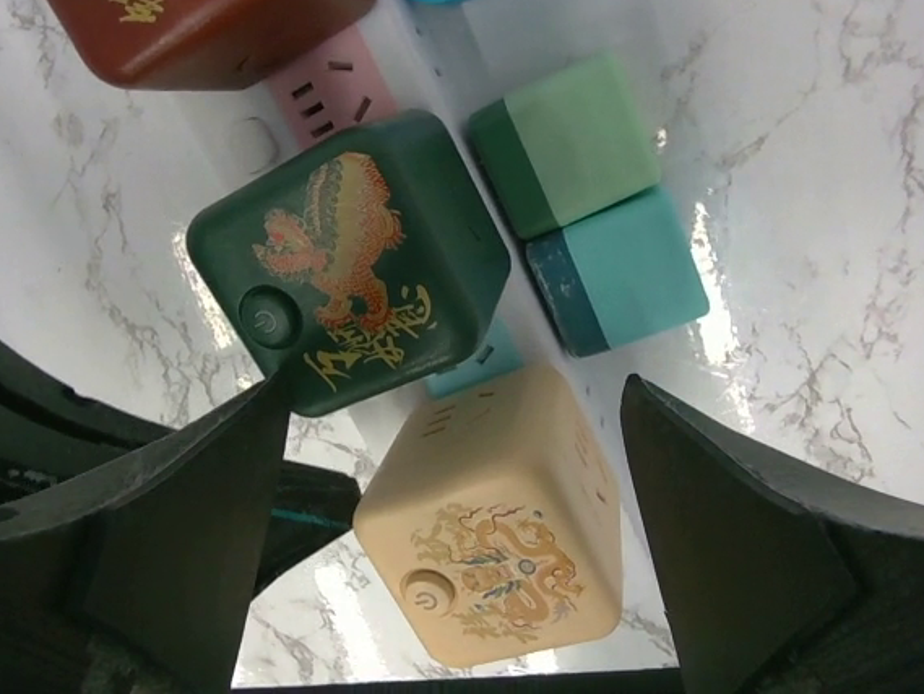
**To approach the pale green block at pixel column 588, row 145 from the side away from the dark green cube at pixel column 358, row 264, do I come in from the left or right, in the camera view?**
right

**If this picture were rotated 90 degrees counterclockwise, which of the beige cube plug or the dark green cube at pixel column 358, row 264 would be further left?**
the dark green cube

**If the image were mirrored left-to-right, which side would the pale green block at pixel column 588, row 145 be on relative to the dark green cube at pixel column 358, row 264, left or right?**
left

